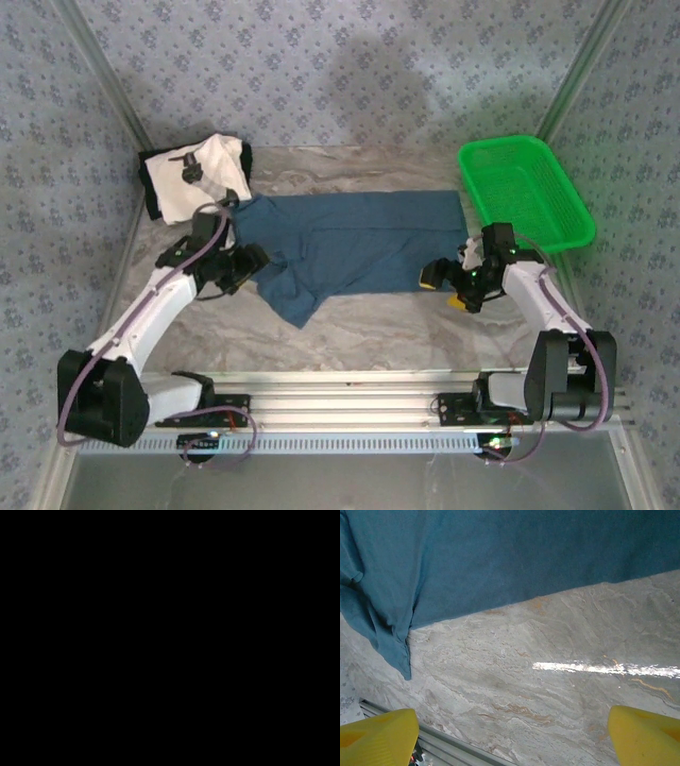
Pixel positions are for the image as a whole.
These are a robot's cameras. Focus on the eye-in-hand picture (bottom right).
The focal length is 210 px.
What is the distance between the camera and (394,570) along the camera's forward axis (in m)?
0.264

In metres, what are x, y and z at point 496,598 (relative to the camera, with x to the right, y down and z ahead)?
(-0.013, -0.035, 0.183)

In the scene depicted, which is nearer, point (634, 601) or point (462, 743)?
point (634, 601)

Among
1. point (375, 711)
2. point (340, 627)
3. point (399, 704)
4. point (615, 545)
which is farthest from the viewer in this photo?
point (375, 711)

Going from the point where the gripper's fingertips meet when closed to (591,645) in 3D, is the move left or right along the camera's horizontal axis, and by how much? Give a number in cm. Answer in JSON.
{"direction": "right", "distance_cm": 5.6}

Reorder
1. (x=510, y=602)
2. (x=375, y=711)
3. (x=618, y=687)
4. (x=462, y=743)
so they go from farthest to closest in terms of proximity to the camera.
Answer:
(x=375, y=711), (x=462, y=743), (x=510, y=602), (x=618, y=687)

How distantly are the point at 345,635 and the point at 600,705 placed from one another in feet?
2.000

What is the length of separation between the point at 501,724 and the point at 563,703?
98mm

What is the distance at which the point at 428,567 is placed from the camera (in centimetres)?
22.2

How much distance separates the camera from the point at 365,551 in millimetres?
294

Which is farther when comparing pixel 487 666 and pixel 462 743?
pixel 462 743

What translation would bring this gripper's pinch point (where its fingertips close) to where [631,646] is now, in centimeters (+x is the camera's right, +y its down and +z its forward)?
(7.5, -3.0, 3.7)

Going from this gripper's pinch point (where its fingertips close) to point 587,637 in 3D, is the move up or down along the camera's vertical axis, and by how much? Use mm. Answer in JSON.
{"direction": "up", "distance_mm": 36}

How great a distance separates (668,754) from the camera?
0.060 m

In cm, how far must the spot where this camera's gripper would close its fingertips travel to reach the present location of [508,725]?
15.8

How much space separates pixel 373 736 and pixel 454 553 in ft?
0.548

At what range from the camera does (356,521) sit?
0.917 feet

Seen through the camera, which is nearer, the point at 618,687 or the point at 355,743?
the point at 355,743

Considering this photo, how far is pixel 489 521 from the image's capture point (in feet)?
0.523

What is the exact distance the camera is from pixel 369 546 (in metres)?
0.282

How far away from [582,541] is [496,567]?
0.072 metres

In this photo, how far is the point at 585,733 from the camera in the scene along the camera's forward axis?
0.576 feet

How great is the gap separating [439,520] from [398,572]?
108mm

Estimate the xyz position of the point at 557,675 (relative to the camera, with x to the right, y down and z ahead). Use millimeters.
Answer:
(39, 30, 172)

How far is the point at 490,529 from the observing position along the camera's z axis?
16.1 centimetres

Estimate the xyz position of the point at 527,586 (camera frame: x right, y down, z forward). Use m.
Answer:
(0.013, -0.040, 0.160)

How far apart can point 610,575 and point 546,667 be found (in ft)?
0.285
